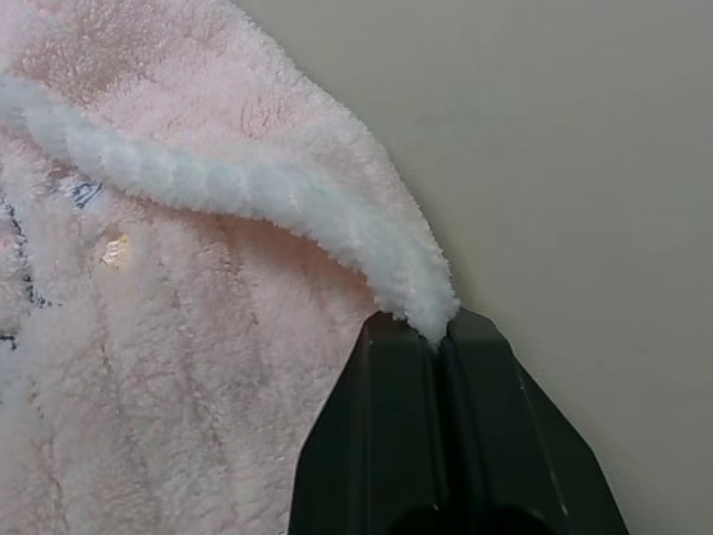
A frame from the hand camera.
> quick check: the surface at column 388, row 108 or the surface at column 339, row 199 closer to cam? Answer in a sentence.
Between the surface at column 388, row 108 and the surface at column 339, row 199, the lens is nearest to the surface at column 339, row 199.
> what is distance of the surface at column 254, row 216 to the camera
Answer in a sentence.
The distance between the lens and the surface at column 254, row 216 is 95 millimeters.
> Range to the surface at column 190, row 360? Answer in a sentence.
The surface at column 190, row 360 sits 91 millimeters from the camera.
